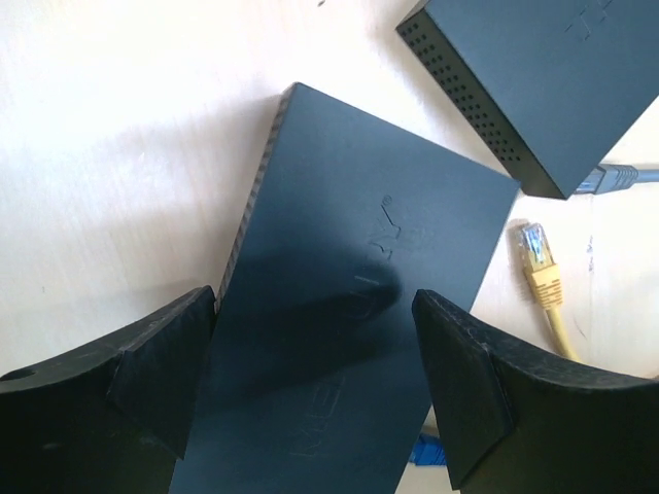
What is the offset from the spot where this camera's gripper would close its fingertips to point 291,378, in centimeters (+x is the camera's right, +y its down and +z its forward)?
(-0.9, 3.1, 0.2)

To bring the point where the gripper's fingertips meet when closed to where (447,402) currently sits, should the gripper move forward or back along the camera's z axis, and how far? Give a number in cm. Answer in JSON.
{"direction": "back", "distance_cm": 3.2}

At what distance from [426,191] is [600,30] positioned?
0.097 metres

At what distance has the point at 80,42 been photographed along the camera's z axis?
0.133 meters

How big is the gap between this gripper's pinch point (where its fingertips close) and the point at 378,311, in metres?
0.024

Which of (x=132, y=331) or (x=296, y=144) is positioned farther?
(x=296, y=144)

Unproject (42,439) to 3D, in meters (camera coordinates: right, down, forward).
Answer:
(-0.045, 0.029, 0.062)

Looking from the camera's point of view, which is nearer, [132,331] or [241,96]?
[132,331]

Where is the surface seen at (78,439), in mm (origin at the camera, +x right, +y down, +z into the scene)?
(-45, 33, 71)

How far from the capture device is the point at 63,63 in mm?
133

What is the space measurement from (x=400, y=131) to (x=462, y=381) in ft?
0.271

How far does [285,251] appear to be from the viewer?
0.139m

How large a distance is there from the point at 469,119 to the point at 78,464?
0.576 feet

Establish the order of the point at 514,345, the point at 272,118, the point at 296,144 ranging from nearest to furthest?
1. the point at 514,345
2. the point at 296,144
3. the point at 272,118

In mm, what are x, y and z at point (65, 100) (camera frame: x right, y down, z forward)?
(-91, -52, 136)

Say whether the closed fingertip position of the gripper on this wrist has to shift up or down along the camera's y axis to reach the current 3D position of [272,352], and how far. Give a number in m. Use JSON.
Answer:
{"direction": "down", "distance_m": 0.020}

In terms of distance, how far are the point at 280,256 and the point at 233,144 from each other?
1.93 inches

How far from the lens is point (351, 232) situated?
0.469 ft

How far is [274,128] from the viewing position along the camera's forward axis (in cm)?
14.3

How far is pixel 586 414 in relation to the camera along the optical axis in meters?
0.054

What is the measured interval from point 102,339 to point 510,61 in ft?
0.532

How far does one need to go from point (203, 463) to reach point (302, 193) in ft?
0.352

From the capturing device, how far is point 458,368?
108 millimetres

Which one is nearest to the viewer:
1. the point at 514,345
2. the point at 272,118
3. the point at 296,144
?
the point at 514,345

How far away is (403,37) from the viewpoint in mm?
160

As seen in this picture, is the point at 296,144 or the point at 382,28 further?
the point at 382,28

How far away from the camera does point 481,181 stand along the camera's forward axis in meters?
0.149
